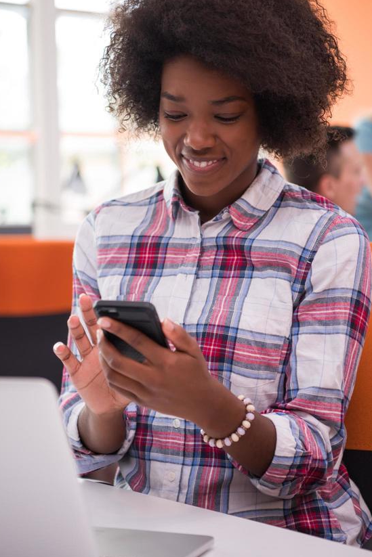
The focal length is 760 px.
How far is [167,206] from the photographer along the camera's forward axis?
1317 millimetres

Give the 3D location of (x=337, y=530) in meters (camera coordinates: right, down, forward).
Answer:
(0.21, 0.36, 1.09)

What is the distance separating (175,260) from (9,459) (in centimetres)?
73

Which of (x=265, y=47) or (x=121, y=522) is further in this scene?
(x=265, y=47)

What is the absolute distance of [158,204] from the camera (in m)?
1.35

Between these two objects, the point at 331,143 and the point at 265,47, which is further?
the point at 331,143

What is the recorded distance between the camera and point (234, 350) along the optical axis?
1.13 metres

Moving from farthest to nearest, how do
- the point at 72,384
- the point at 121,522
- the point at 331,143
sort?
the point at 331,143, the point at 72,384, the point at 121,522

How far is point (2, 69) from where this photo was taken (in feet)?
21.1

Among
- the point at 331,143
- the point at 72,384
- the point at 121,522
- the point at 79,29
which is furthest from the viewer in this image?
the point at 79,29

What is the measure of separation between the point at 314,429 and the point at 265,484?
99mm

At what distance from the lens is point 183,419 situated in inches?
39.9

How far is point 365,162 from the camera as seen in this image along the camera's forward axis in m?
3.17

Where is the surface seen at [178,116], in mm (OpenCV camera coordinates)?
(-12, -260, 1223)

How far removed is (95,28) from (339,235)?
615 centimetres

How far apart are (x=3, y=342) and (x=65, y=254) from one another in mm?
362

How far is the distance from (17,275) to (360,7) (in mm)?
4980

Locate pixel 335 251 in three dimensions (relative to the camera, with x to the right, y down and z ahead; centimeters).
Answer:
(22, -4, 112)

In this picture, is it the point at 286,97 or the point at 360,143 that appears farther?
the point at 360,143

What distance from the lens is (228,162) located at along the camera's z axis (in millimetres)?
1210

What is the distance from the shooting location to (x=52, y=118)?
20.9ft

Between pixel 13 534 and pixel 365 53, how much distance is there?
255 inches

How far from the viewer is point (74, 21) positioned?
21.8ft
